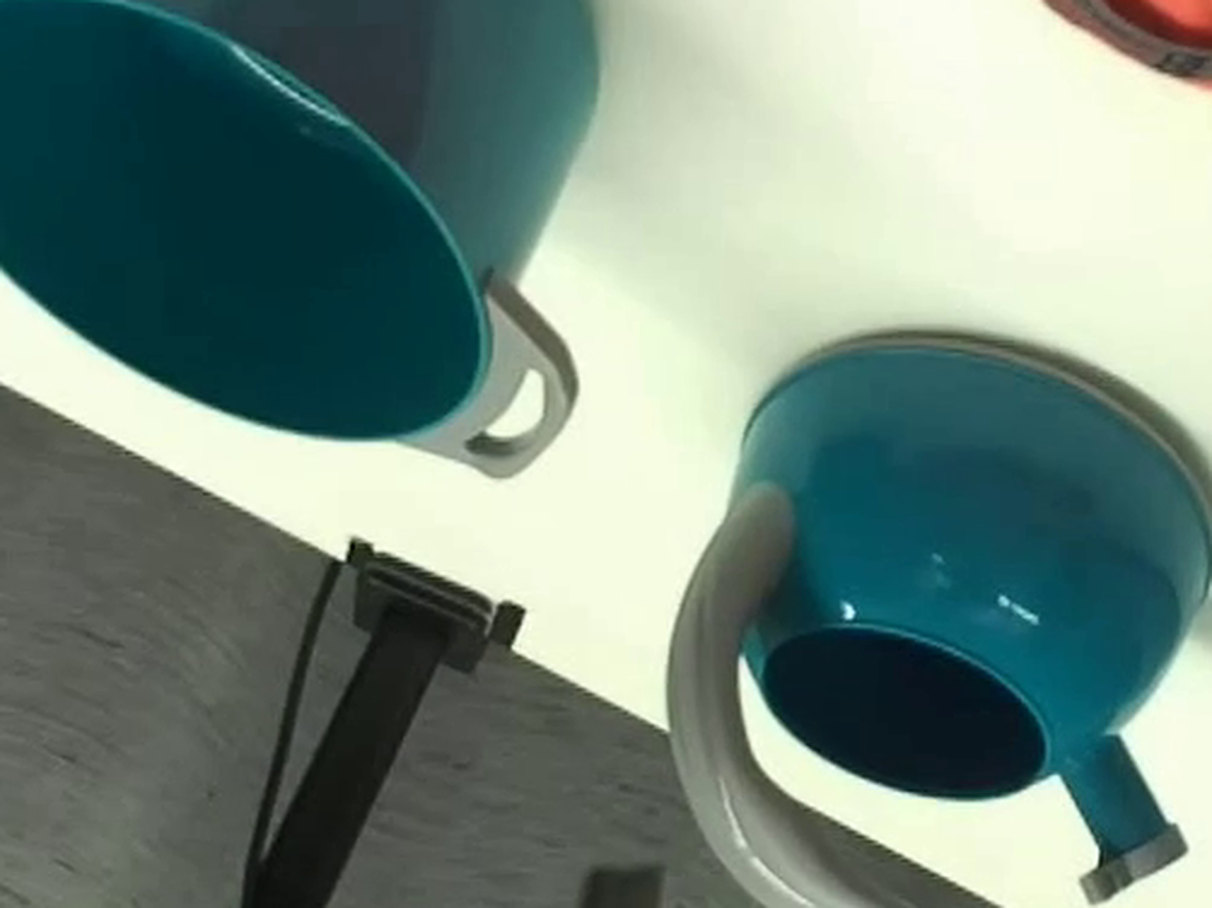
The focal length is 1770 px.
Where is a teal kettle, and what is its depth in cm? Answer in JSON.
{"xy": [947, 585], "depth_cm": 40.3}
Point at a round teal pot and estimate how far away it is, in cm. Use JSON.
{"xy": [315, 83], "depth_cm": 29.4}
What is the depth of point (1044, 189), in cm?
37.2
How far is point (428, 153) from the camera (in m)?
0.305
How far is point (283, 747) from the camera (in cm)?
59.3
